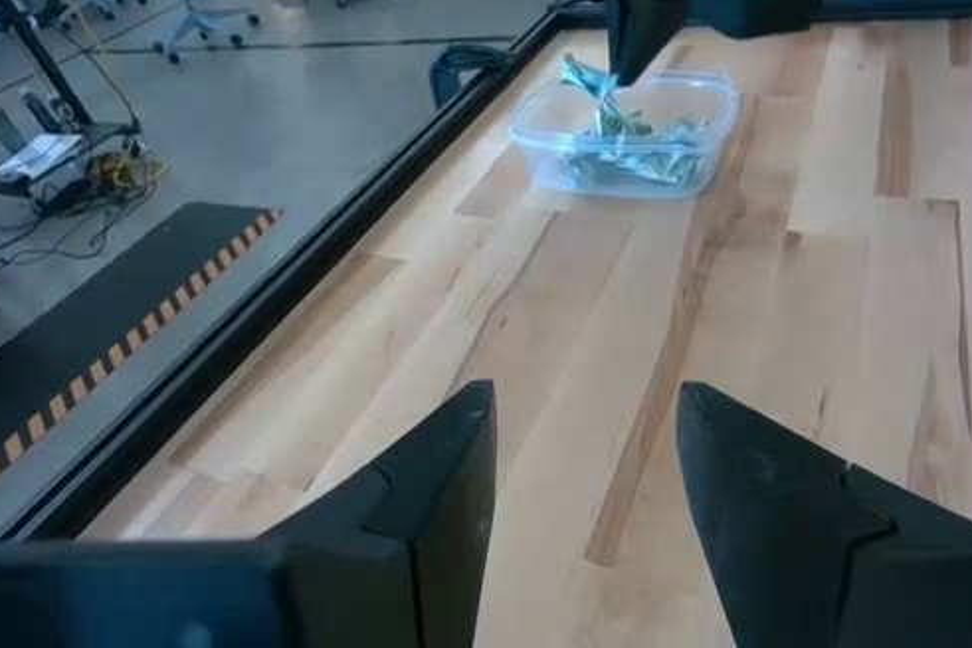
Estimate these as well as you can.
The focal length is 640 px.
Going 230 mm along the direction the fingers point: short of the squarish container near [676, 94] still?
Options: Yes | No
Yes
Going 700 mm along the direction the fingers point: short of the green packet still?
Options: No | Yes
No
Tell me the up/down offset of the squarish container relative to the end effector's line of sight in the wrist image.
Options: up: 35 mm | down: 35 mm
up: 35 mm
Which way should I jog the tool to line it up with the squarish container, left or right?
Options: right | left
right
How far sideways must you move the gripper to be aligned with the green packet?
Options: right: 69 mm | left: 69 mm
right: 69 mm
